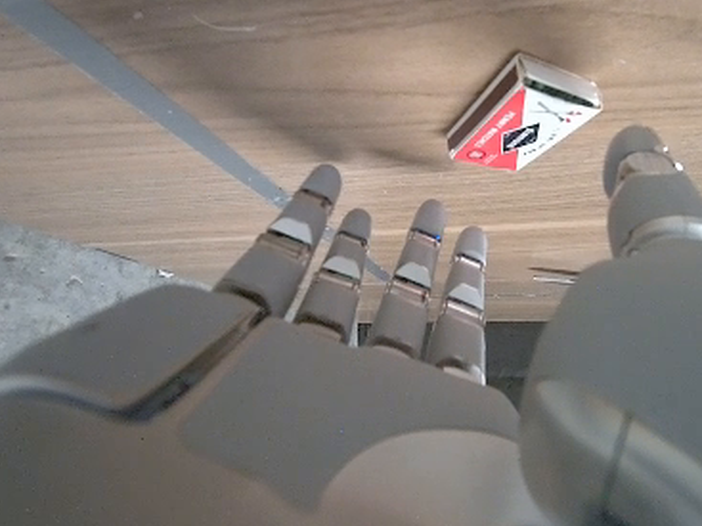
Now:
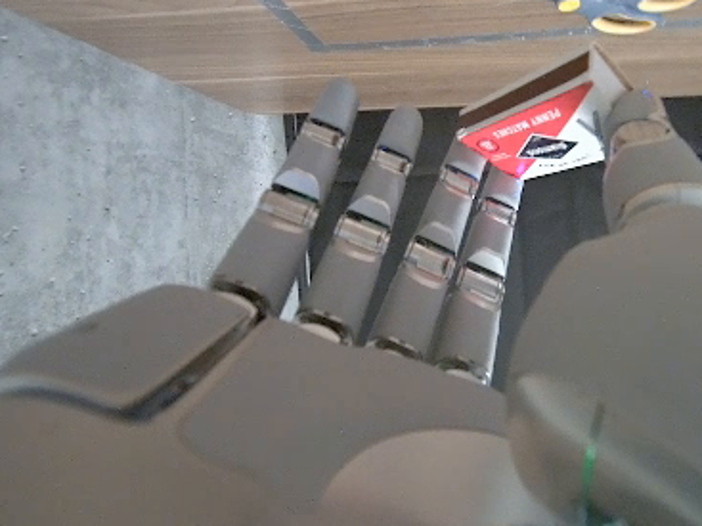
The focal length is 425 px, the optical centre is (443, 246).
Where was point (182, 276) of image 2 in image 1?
hidden
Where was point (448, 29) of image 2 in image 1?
[514, 290]
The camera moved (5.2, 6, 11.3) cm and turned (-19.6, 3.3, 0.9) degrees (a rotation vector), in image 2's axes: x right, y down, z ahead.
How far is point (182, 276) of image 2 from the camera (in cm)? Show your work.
Match in image 1: hidden, so can't triangulate
Depth by eye ~ 55.6 cm
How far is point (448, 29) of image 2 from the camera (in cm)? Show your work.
Match in image 1: (514, 290)
Lens distortion: small, but non-square pixels can throw off triangulation
Depth by eye ~ 40.4 cm
